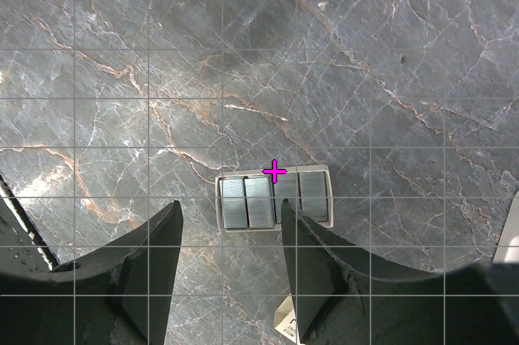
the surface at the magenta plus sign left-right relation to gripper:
Right
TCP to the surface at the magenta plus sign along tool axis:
2.1 cm
